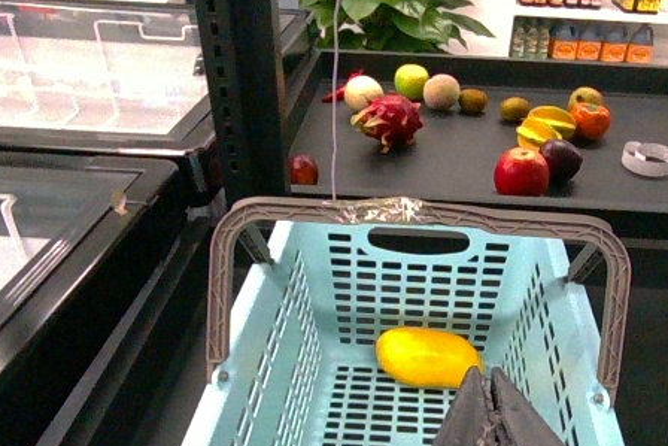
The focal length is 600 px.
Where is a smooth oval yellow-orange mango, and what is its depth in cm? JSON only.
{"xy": [421, 357], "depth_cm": 65.9}
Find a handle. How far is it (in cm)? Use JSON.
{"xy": [400, 211], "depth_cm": 40.1}
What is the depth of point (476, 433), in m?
0.08
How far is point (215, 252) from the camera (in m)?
0.41
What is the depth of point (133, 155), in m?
0.81
